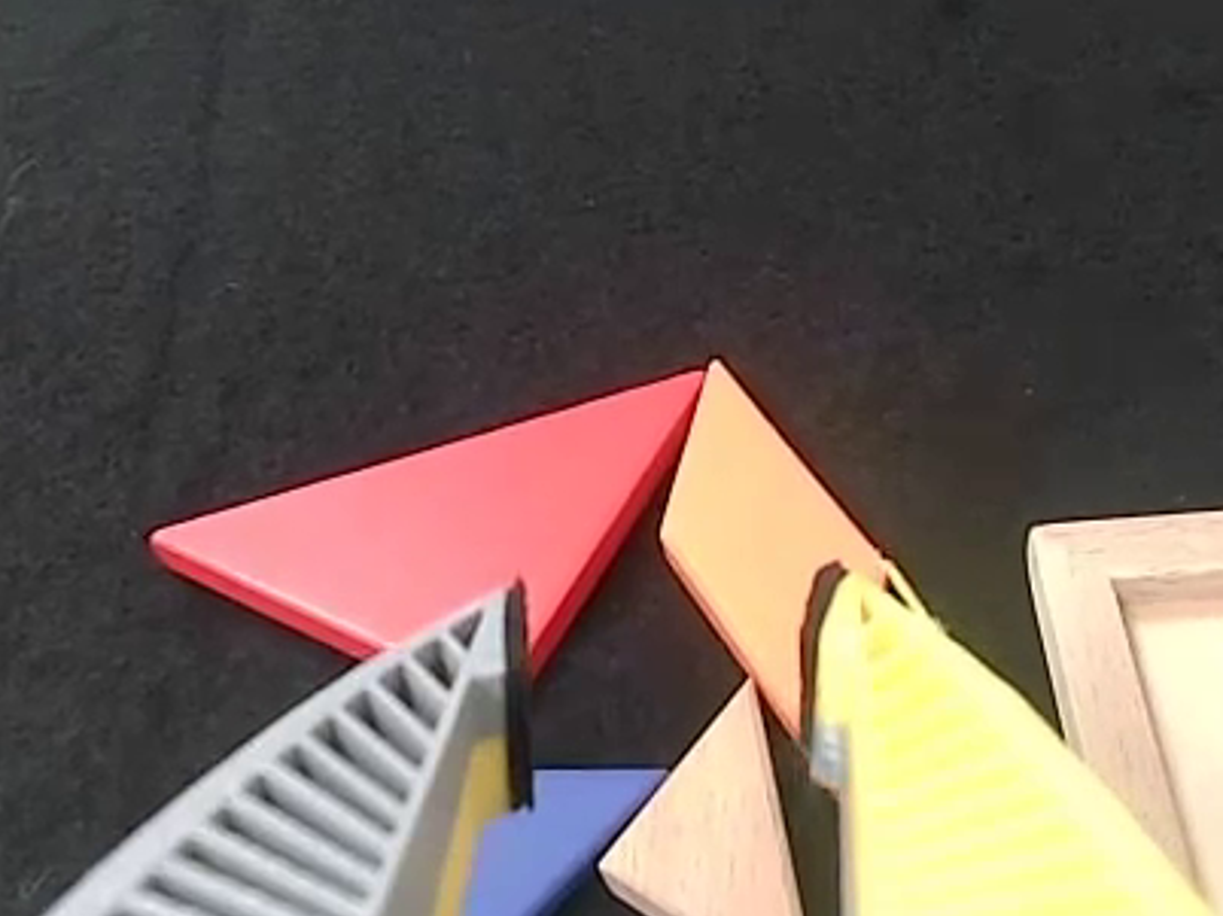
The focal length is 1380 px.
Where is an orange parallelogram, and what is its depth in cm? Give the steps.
Pixel: (759, 537)
Edges: (698, 604), (828, 494)
Apparent span = sqrt((828 - 698)**2 + (604 - 494)**2) = 170 px
True span ~ 2.6 cm
Distance = focal length * true span / apparent span = 1380 * 2.6 / 170 = 21.1 cm
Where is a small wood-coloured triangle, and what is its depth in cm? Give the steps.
Pixel: (722, 865)
Edges: (610, 890), (789, 855)
Apparent span = sqrt((789 - 610)**2 + (890 - 855)**2) = 182 px
True span ~ 2.4 cm
Distance = focal length * true span / apparent span = 1380 * 2.4 / 182 = 18.2 cm
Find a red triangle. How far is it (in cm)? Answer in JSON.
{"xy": [433, 537], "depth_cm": 21.0}
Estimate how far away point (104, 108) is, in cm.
30.2
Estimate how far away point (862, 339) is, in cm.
23.4
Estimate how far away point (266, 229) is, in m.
0.269
